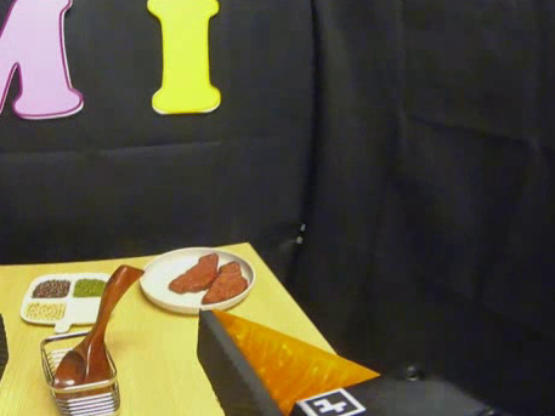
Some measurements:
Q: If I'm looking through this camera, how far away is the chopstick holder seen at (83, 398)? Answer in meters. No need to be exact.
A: ~0.35 meters
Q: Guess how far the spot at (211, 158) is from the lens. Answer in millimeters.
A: ~916 millimeters
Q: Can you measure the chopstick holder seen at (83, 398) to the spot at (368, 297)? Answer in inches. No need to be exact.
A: ~32 inches
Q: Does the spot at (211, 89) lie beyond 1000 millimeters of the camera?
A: no
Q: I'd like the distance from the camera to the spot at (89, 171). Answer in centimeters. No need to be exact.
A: ~78 centimeters
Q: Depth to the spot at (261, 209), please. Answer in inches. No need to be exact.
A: ~41 inches
